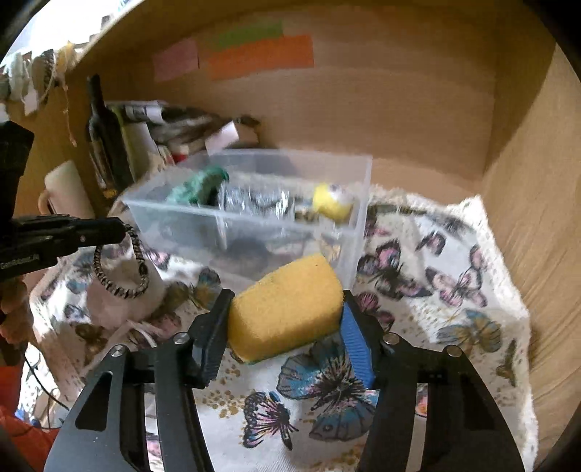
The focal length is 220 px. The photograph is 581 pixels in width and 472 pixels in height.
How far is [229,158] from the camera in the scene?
314 mm

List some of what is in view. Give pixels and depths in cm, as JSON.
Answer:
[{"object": "small yellow toy", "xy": [332, 202], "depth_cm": 24.4}, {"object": "yellow sponge", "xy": [287, 312], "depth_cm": 9.7}]

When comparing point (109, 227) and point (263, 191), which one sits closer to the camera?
point (109, 227)

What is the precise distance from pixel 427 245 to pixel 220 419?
0.255 m

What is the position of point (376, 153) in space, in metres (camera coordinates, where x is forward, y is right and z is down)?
(0.346, 0.156, -0.151)

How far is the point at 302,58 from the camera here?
0.929 ft

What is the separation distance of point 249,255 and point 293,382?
10.1 cm

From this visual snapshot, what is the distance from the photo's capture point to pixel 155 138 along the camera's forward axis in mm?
327

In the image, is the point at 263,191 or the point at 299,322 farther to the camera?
the point at 263,191

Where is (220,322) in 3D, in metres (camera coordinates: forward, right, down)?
(0.085, -0.027, 0.034)

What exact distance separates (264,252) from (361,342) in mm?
107

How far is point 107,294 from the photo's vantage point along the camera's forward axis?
13.1 centimetres

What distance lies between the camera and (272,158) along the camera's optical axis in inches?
11.55

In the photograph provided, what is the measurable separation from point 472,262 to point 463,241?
1.38 inches

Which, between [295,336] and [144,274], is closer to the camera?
[295,336]

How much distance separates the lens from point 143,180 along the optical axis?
362 mm

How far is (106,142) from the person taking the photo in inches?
10.40

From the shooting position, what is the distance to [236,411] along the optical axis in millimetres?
106
